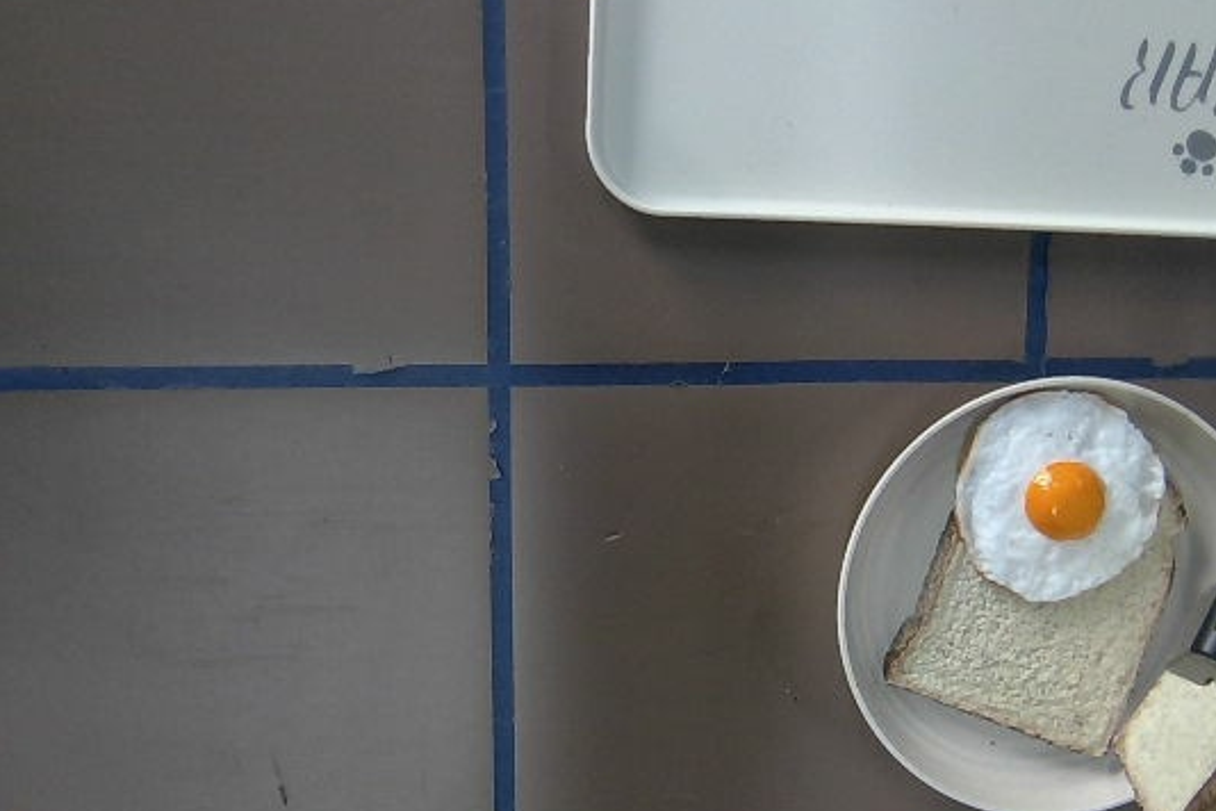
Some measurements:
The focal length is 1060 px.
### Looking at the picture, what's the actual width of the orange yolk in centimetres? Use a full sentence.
To grasp the orange yolk, the gripper must open about 3.3 cm.

